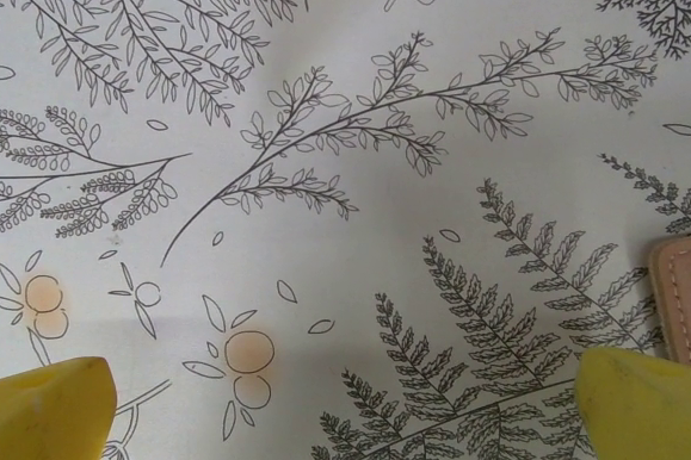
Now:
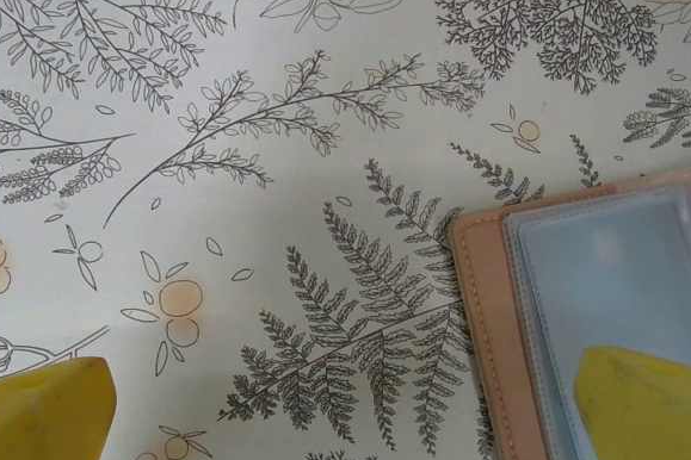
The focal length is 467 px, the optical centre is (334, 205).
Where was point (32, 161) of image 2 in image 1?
[83, 188]
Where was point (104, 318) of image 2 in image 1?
[165, 371]
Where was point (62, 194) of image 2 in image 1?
[115, 227]
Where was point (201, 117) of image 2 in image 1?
[267, 129]
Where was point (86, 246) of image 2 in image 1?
[143, 287]
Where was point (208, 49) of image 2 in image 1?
[274, 41]
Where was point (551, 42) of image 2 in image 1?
out of view
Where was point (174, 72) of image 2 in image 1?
[235, 73]
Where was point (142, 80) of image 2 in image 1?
[198, 86]
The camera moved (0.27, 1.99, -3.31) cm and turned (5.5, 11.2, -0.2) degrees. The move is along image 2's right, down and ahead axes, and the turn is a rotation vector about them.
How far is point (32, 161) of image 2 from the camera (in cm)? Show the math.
In image 1: (83, 188)
Lens distortion: small
Without the rotation = (83, 188) rotated by (-5.5, -11.2, 0.2) degrees = (-51, 233)
Parallax in x = -51 - 32 = -83 px
Pixels from centre = -51 - 334 = -385 px
Depth = (focal length * move right - pixels from centre * move ahead) / parallax = (467 * 0.27 - (-385) * (-3.31)) / (-83) = (126.09 - 1274.35) / (-83) = -1148.26 / (-83) = 13.8 cm
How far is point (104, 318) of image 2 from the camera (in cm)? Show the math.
In image 1: (165, 371)
Lens distortion: small
Without the rotation = (165, 371) rotated by (-5.5, -11.2, 0.2) degrees = (41, 443)
Parallax in y = 443 - 318 = 125 px
Pixels from centre = 443 - 205 = 238 px
Depth = (focal length * move down - pixels from centre * move ahead) / parallax = (467 * 1.99 - 238 * (-3.31)) / 125 = (929.33 - (-787.78)) / 125 = 1717.11 / 125 = 13.7 cm
